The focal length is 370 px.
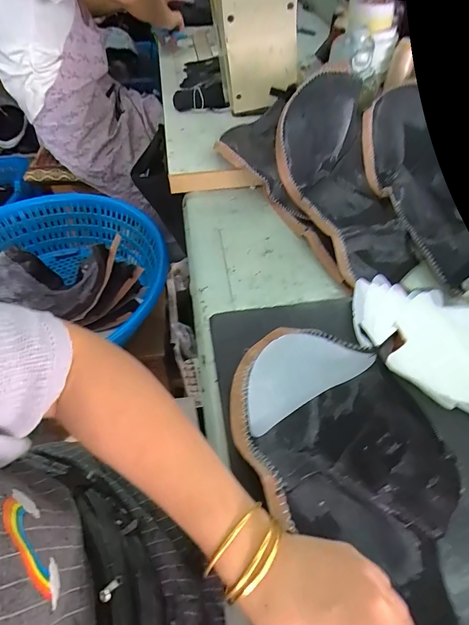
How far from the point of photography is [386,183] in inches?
26.54

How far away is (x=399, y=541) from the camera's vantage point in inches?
12.20

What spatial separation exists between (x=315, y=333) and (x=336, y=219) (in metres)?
0.241

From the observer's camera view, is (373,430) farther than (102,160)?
No

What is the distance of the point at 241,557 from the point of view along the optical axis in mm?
227

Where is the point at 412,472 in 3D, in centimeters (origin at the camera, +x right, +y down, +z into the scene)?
(14.6, 13.1, 30.6)

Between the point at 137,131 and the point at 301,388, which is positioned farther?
the point at 137,131

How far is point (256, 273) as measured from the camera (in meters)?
0.558

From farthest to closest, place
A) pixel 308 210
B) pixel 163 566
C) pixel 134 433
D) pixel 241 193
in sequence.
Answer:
pixel 241 193, pixel 308 210, pixel 163 566, pixel 134 433

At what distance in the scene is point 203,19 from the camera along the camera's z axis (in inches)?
51.69

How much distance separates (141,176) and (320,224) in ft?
1.217

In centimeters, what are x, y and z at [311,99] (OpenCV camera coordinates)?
(12.5, -34.6, 60.9)

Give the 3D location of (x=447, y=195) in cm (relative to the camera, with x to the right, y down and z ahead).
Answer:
(38.7, -21.3, 68.1)

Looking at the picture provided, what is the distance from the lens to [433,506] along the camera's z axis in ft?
0.957

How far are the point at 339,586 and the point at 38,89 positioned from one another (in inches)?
52.46

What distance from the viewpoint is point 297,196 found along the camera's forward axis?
25.70 inches

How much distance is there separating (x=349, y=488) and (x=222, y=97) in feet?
2.723

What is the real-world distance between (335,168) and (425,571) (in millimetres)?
583

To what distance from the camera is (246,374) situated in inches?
15.87

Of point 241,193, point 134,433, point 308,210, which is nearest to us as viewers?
point 134,433

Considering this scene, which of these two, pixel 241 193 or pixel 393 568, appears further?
pixel 241 193

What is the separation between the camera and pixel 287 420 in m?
0.374

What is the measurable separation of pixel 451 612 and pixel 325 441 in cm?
14.7
